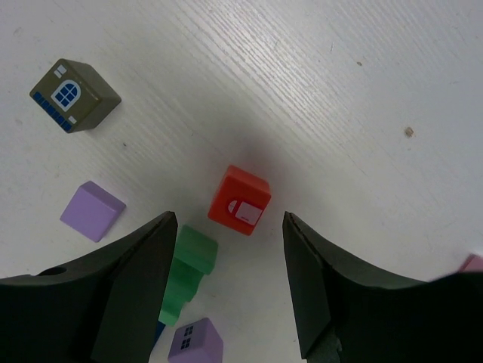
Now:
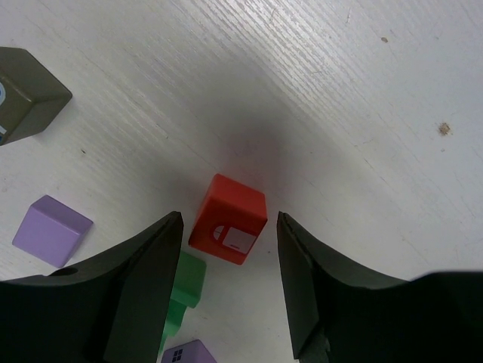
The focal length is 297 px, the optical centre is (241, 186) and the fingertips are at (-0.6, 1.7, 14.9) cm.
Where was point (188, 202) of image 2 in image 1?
[206, 188]
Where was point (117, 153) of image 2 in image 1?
[151, 146]
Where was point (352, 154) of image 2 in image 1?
[337, 151]
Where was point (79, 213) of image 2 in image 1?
[115, 197]
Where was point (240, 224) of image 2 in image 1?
[249, 200]
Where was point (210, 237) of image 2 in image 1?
[226, 210]
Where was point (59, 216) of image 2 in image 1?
[101, 197]
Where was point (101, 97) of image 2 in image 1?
[143, 102]
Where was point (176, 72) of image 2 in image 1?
[202, 84]
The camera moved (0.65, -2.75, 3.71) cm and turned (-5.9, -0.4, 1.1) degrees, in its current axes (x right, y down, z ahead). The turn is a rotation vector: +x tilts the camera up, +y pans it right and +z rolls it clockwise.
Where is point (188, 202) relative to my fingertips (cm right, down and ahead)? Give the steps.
In image 1: (206, 188)
Lens distortion: small
With the camera's turn undone = (206, 188) rotated by (5.9, 0.4, -1.1) degrees = (208, 158)
Shift in y = 158 − 202 = -44 px
Pixels from centre = 158 − 186 = -28 px
Depth = (focal length × move down − pixels from centre × move ahead) ÷ shift = (297 × (-2.75) − (-28) × 3.71) ÷ (-44) = (-816.75 − (-103.88)) ÷ (-44) = -712.87 ÷ (-44) = 16.2 cm
Right of the camera = (x − centre x) × depth ÷ focal length = (188 − 241) × 16.2 ÷ 297 = -2.9 cm
Down from the camera = (y − centre y) × depth ÷ focal length = (202 − 186) × 16.2 ÷ 297 = 0.9 cm
From the fingertips = (right, down, depth) − fingertips = (-2.9, 0.9, 16.2) − (-0.6, 1.7, 14.9) = (-2.3, -0.8, 1.3) cm
Between the fingers? maybe
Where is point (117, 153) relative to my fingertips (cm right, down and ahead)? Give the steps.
In image 1: (151, 146)
Lens distortion: small
With the camera's turn undone = (151, 146) rotated by (5.9, 0.4, -1.1) degrees = (150, 116)
Shift in y = 116 − 153 = -37 px
Pixels from centre = 116 − 186 = -70 px
Depth = (focal length × move down − pixels from centre × move ahead) ÷ shift = (297 × (-2.75) − (-70) × 3.71) ÷ (-37) = (-816.75 − (-259.7)) ÷ (-37) = -557.05 ÷ (-37) = 15.1 cm
Right of the camera = (x − centre x) × depth ÷ focal length = (117 − 241) × 15.1 ÷ 297 = -6.3 cm
Down from the camera = (y − centre y) × depth ÷ focal length = (153 − 186) × 15.1 ÷ 297 = -1.7 cm
From the fingertips = (right, down, depth) − fingertips = (-6.3, -1.7, 15.1) − (-0.6, 1.7, 14.9) = (-5.7, -3.4, 0.2) cm
Between the fingers? no
